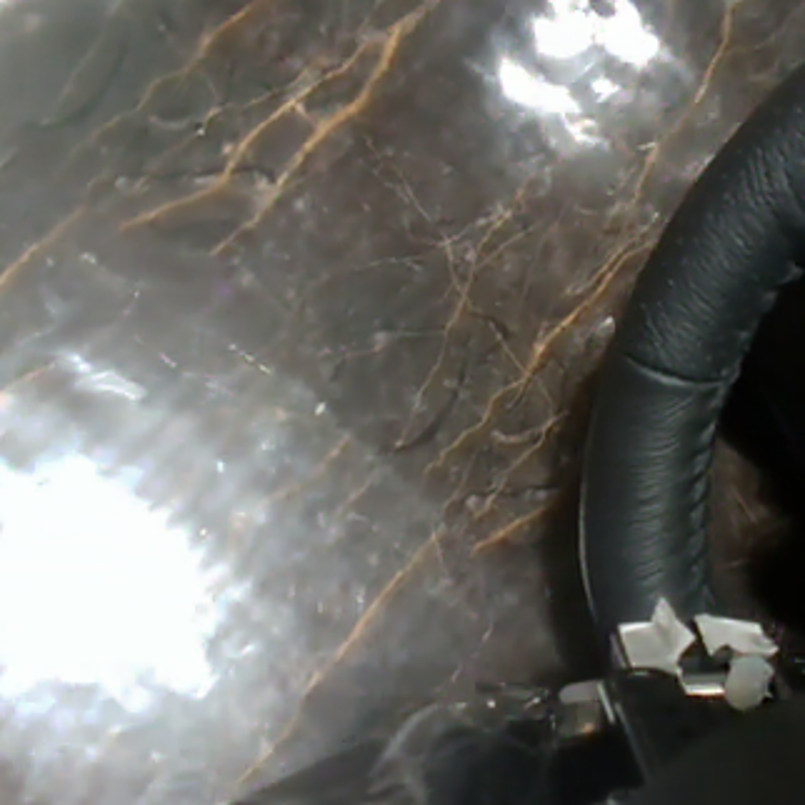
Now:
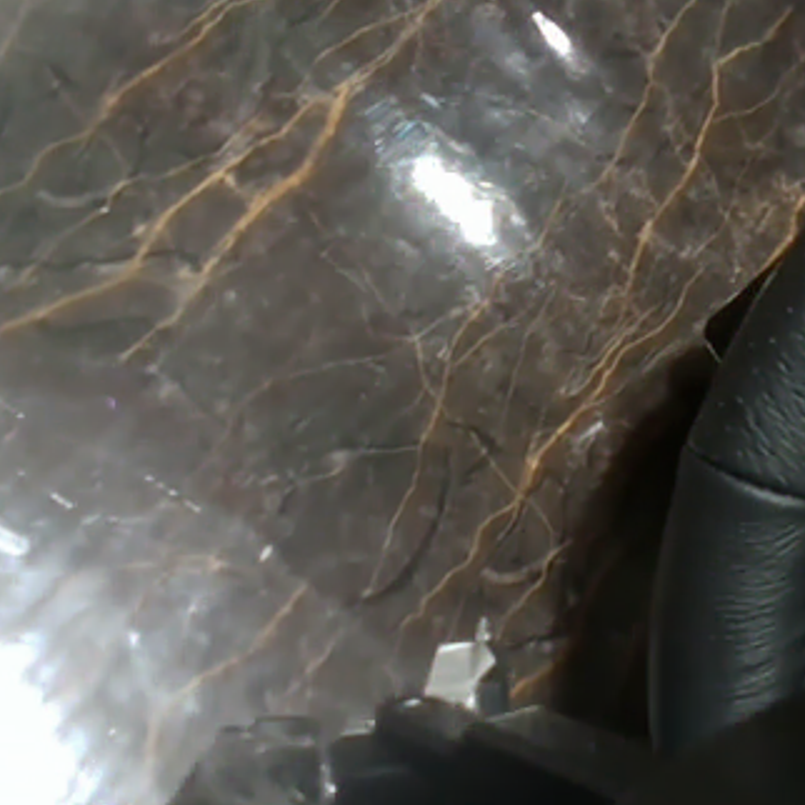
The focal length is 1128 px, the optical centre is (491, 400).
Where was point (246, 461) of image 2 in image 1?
[307, 337]
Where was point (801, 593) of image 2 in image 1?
[686, 448]
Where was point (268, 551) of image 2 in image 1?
[322, 407]
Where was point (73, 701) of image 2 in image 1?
[175, 508]
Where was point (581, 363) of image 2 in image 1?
[586, 267]
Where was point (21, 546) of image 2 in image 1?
[137, 392]
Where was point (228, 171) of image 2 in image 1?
[299, 100]
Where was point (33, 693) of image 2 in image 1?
[143, 502]
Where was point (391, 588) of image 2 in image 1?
[417, 441]
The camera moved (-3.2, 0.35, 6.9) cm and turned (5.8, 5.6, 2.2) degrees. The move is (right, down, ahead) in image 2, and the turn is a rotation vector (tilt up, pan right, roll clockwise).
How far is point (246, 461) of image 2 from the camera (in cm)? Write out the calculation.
Same point in image 1: (307, 337)
Lens distortion: small
With the camera's turn undone = (307, 337) rotated by (-5.8, -5.6, -2.2) degrees = (191, 461)
Shift in x = 191 - 246 = -55 px
Pixels from centre = 191 - 491 = -300 px
Depth = (focal length · move right - pixels from centre · move ahead) / shift = (1128 · (-3.2) - (-300) · 6.9) / (-55) = (-3609.6 - (-2070)) / (-55) = -1539.6 / (-55) = 28.0 cm
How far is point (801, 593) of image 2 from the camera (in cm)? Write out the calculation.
Same point in image 1: (686, 448)
Lens distortion: small
With the camera's turn undone = (686, 448) rotated by (-5.8, -5.6, -2.2) degrees = (579, 557)
Shift in x = 579 - 801 = -222 px
Pixels from centre = 579 - 491 = 88 px
Depth = (focal length · move right - pixels from centre · move ahead) / shift = (1128 · (-3.2) - 88 · 6.9) / (-222) = (-3609.6 - 607.2) / (-222) = -4216.8 / (-222) = 19.0 cm
